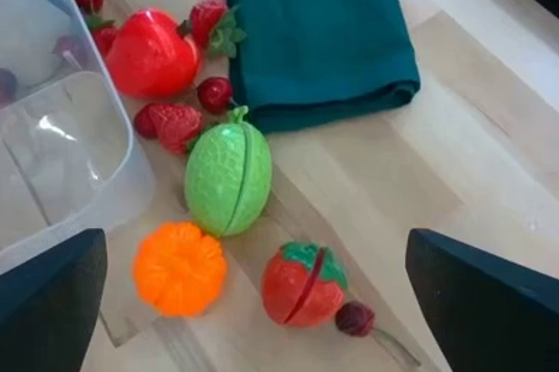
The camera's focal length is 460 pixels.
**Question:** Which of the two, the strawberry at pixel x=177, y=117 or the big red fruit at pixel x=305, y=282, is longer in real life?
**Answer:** big red fruit

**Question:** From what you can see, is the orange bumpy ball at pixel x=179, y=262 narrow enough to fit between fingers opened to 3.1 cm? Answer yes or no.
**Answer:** no

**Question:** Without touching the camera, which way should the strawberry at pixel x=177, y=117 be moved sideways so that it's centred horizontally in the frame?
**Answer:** right

